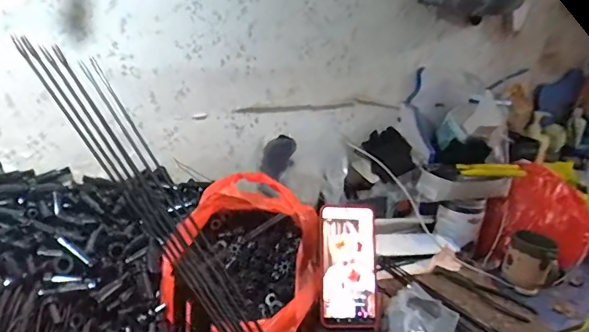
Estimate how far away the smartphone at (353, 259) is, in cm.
63.2
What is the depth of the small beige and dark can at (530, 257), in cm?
91.5
